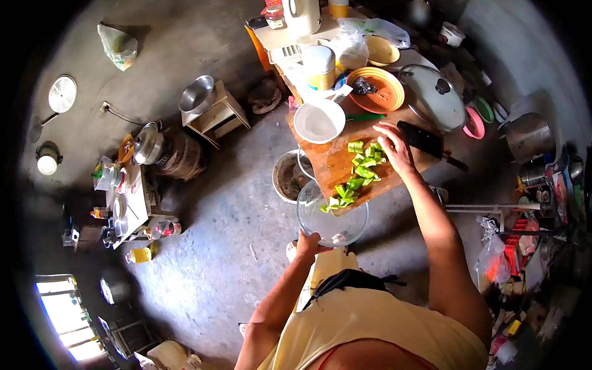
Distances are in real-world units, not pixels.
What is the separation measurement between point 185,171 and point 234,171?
42.5 cm

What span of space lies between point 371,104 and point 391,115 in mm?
75

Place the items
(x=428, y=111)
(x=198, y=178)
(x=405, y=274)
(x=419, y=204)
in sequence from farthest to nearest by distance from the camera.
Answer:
(x=198, y=178), (x=405, y=274), (x=428, y=111), (x=419, y=204)

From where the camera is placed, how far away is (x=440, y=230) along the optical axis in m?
0.335

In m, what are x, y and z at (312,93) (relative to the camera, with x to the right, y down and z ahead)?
(0.004, -0.326, 0.588)

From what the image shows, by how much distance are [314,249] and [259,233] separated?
1032 mm

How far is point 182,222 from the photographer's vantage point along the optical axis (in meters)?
1.461

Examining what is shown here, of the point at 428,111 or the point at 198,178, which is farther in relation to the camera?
the point at 198,178

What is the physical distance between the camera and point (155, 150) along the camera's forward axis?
0.939 m

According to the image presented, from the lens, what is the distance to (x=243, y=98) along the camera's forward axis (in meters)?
1.413

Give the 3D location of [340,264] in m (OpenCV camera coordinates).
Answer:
(0.126, 0.321, 0.756)

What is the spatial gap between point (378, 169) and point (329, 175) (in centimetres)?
14.9

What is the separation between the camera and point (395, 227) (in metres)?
1.310

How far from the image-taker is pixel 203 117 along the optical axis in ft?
3.818

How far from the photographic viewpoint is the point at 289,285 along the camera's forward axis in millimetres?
393

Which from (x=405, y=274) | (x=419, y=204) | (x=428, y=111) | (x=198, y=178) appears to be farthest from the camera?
(x=198, y=178)

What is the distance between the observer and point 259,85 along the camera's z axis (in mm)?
1346

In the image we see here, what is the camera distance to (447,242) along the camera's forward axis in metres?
0.312

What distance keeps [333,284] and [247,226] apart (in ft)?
3.548

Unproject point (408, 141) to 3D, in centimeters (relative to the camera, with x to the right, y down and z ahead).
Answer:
(30.8, -15.3, 52.7)

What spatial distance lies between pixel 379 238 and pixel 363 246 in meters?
0.136

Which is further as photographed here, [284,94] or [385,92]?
[284,94]
